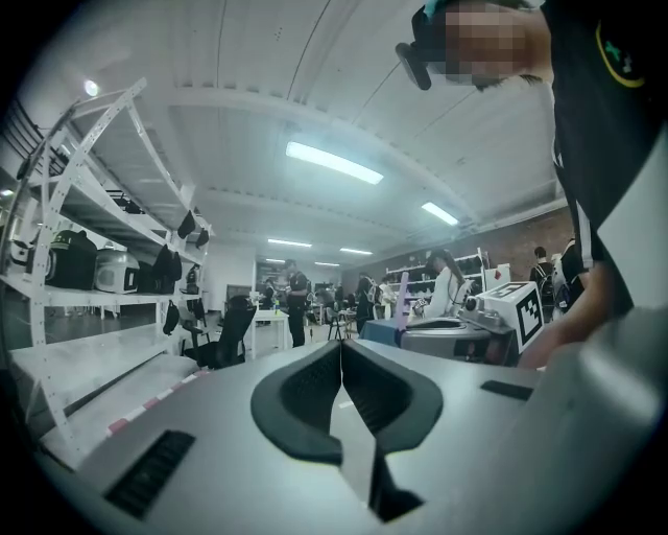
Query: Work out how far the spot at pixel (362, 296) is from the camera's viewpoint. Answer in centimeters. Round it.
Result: 310 cm
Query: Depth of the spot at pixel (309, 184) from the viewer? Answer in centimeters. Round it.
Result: 244 cm
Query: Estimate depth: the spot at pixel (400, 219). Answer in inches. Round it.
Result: 142 in
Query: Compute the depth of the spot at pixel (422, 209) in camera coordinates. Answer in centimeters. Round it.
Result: 302 cm
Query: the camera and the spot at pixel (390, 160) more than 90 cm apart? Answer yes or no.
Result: yes
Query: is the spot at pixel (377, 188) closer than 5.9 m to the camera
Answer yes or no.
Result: yes
